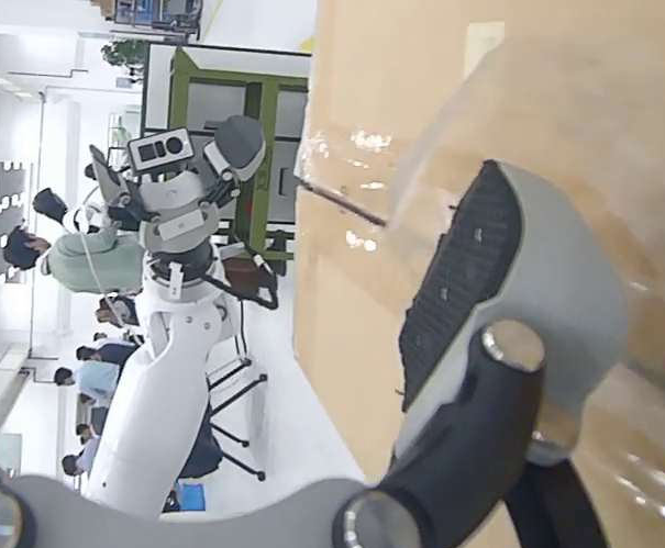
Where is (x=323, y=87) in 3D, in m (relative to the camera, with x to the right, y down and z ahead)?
(-0.004, -0.103, 0.290)

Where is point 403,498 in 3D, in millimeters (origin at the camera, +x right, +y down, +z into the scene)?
(8, 26, 70)

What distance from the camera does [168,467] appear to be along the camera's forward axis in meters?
0.51

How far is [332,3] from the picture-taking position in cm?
27.4

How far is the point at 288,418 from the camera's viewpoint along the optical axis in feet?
9.18

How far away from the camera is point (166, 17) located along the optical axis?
15.751 ft

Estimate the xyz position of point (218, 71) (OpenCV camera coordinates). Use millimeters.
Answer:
(-346, -615, 1530)

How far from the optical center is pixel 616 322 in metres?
0.09

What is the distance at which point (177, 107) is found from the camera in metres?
1.54

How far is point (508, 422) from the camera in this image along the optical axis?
7.6cm

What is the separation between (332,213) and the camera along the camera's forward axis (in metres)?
0.29

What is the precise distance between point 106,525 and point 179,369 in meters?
0.45

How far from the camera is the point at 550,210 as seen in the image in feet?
0.30

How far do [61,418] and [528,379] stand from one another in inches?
235.87

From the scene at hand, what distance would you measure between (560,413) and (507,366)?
1.6cm
